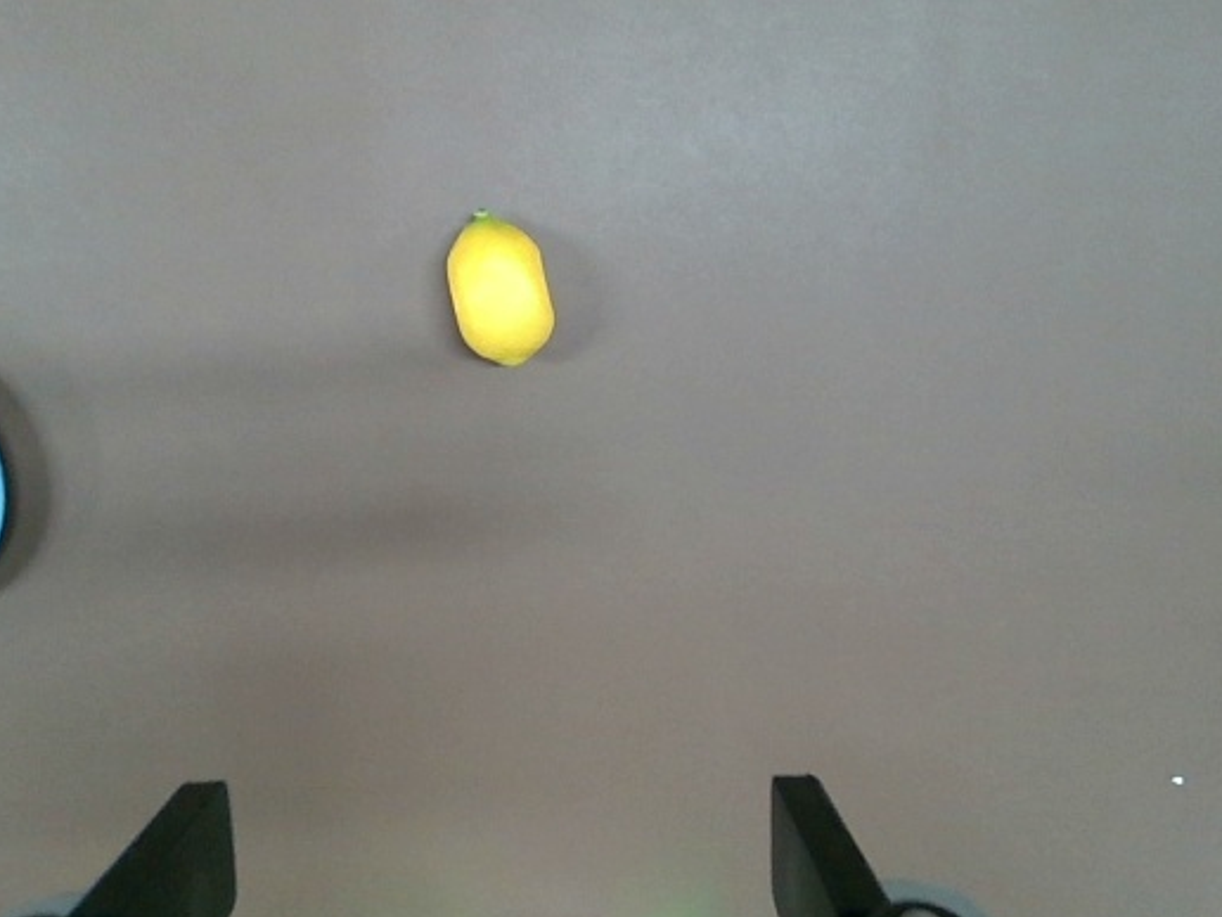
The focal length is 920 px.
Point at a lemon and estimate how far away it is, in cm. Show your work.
Pixel: (503, 309)
Edges: (480, 209), (515, 364)
Size in the image = sqrt((515 - 480)**2 + (364 - 209)**2) = 159 px
Real size ~ 9.4 cm
Distance from the camera = focal length * real size / size in the image = 920 * 9.4 / 159 = 54.4 cm
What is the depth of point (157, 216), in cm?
56.8
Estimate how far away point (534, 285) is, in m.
0.524
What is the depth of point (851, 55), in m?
0.547
